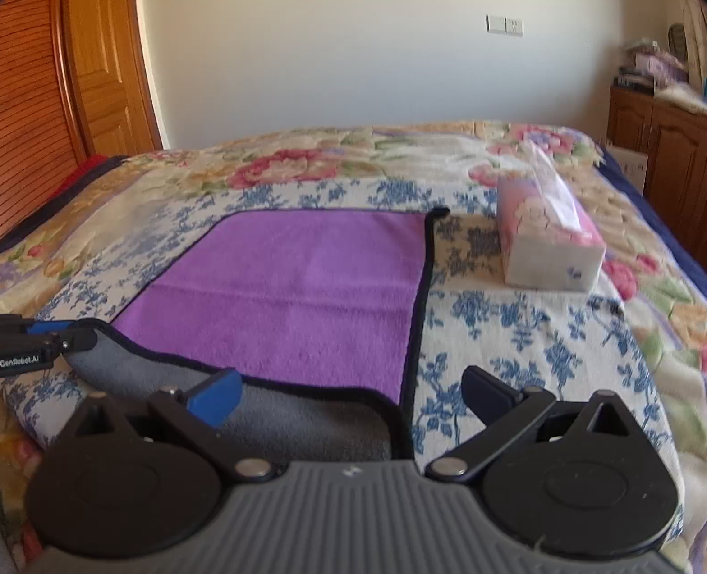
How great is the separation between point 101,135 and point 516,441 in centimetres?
189.6

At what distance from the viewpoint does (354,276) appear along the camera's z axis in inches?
11.47

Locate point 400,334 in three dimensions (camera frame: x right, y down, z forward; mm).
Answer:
(33, 33, 232)

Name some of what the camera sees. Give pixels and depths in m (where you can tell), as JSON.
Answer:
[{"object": "towel", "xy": [296, 292], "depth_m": 0.279}, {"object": "pink tissue pack", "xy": [549, 238], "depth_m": 0.235}, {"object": "wooden door", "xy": [98, 77]}]

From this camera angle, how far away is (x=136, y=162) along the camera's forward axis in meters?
0.805

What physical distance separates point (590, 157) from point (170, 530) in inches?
35.38

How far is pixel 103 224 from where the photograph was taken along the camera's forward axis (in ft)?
1.807

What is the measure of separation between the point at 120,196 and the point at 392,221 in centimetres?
67.9

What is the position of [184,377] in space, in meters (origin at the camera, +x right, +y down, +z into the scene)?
(-0.115, 0.061, 0.200)

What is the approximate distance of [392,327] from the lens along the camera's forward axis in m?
0.236

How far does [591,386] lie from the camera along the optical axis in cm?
17.7

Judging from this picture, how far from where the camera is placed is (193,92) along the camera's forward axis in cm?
147.8

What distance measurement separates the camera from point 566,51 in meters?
1.014

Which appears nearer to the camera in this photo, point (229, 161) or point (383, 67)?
point (229, 161)

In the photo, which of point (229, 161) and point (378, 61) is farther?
point (378, 61)

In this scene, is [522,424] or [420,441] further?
[420,441]

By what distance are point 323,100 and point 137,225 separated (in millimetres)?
1278

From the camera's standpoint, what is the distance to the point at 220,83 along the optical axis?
143.8 centimetres
